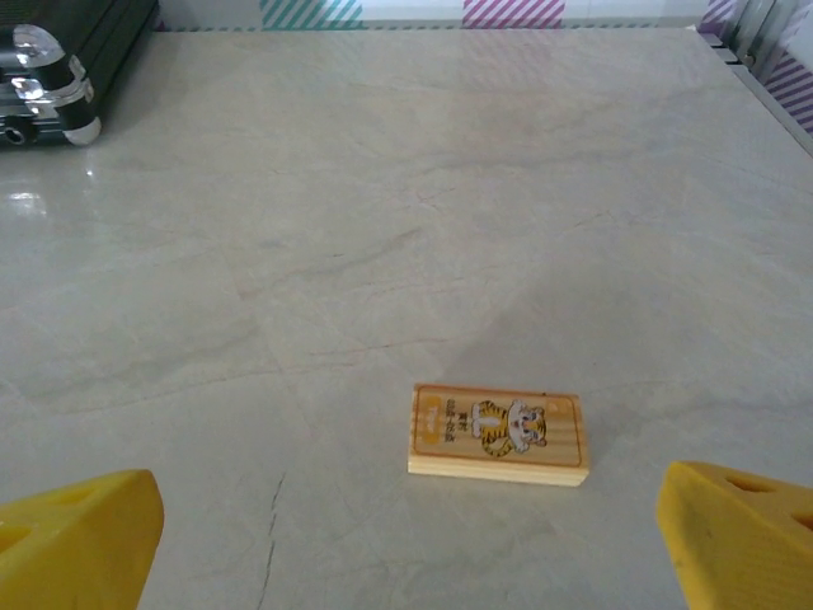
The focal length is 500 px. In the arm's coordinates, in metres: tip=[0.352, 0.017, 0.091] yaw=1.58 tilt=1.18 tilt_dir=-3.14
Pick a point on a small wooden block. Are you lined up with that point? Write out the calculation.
Small wooden block: at (498, 435)
Going straight down, the gripper lands at: (404, 592)
Offset right in the image ≈ 0.032 m
Offset up in the image ≈ 0.046 m
Image right, in the arm's axes = (cos(yaw), sin(yaw)) = (cos(1.58), sin(1.58)) = (-0.009, 1.000)
Image up, in the arm's axes = (-sin(yaw), cos(yaw)) = (-1.000, -0.009)
Move = offset right × image right + offset up × image up = 0.032 × (-0.009, 1.000) + 0.046 × (-1.000, -0.009) = (-0.046, 0.032) m
Target = tip + move = (0.352, 0.017) + (-0.046, 0.032) = (0.306, 0.049) m
Distance to move = √((-0.046)² + 0.032²) = 0.056 m
Lined up (within 0.02 m)? 0.056 ≥ 0.02, so no
